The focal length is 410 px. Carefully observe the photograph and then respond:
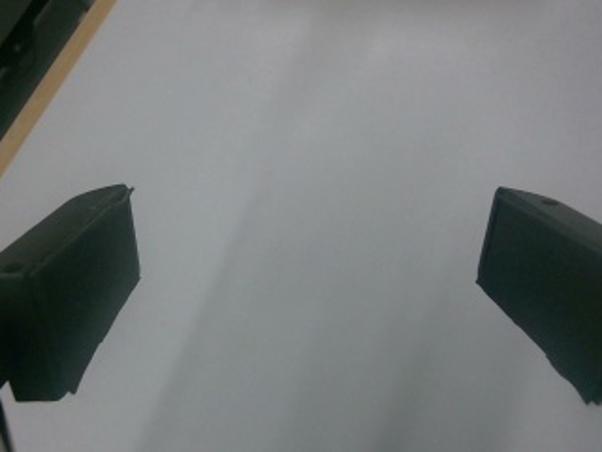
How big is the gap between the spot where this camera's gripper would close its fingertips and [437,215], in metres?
0.11

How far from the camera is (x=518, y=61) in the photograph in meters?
0.21

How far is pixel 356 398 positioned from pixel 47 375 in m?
0.14

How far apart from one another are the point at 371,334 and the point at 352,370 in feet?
0.06

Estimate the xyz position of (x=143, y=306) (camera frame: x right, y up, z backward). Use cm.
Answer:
(-8.9, -4.5, -22.7)

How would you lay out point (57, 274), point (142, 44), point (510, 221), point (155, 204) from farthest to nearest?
point (142, 44) → point (155, 204) → point (510, 221) → point (57, 274)

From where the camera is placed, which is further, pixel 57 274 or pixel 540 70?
pixel 540 70

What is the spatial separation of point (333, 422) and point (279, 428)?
2.5 cm

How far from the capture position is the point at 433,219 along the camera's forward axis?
19.4cm

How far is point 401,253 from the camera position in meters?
0.19

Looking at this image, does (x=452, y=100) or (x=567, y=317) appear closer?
(x=567, y=317)

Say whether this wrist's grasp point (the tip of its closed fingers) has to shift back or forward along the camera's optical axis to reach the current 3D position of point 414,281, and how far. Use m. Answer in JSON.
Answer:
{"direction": "forward", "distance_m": 0.077}

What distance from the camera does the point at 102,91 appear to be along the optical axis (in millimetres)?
325

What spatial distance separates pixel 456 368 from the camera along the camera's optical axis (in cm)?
16.6

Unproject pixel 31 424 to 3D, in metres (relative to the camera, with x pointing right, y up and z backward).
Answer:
(-0.151, -0.111, -0.220)

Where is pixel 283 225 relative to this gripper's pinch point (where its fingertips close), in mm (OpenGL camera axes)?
(-10, -4, -111)

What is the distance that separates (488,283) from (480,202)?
102 millimetres

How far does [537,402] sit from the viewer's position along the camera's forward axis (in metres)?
0.15

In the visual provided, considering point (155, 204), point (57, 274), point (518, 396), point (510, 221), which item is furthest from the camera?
point (155, 204)

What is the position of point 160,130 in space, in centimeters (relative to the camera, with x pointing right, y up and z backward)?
(-9.8, 6.7, -28.1)

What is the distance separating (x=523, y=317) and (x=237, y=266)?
153mm

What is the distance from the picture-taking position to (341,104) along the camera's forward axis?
239 mm

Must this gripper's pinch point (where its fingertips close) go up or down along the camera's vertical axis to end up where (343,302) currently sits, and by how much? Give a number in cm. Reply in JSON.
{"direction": "down", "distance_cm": 4.0}

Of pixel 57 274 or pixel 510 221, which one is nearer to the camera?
pixel 57 274

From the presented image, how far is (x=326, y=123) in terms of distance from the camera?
237mm

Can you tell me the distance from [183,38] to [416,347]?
0.924 feet

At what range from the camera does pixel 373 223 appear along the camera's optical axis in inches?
7.98
